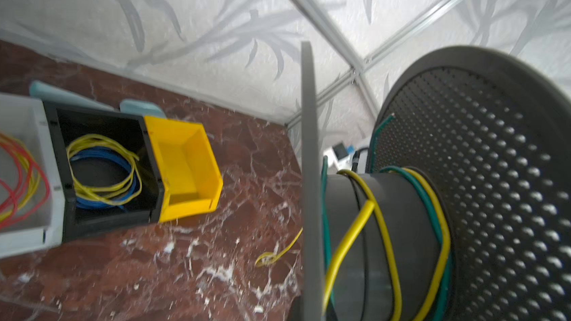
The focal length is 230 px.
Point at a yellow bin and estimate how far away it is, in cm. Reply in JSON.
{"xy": [190, 171], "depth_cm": 53.8}
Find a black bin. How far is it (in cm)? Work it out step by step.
Pixel: (72, 121)
Edges: (98, 110), (115, 228)
Apparent size = sqrt((115 - 98)^2 + (228 - 110)^2) = 119 px
True size ≈ 18.1 cm
Distance = focal length * true size / apparent size = 230 * 18.1 / 119 = 35.0 cm
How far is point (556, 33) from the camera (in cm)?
62.1
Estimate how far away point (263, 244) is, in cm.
63.3
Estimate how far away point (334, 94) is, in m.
0.944
